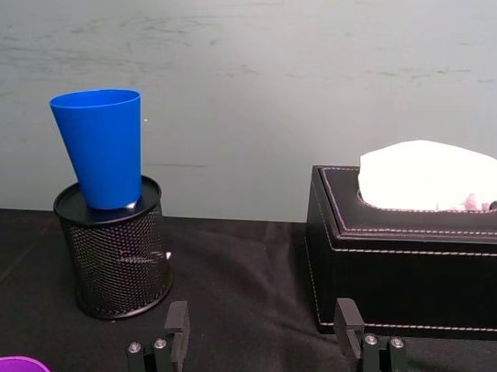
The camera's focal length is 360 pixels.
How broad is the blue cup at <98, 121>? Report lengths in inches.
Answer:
approx. 2.0 in
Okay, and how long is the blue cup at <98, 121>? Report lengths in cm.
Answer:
approx. 9.2 cm
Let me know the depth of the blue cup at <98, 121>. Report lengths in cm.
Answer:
approx. 23.8 cm
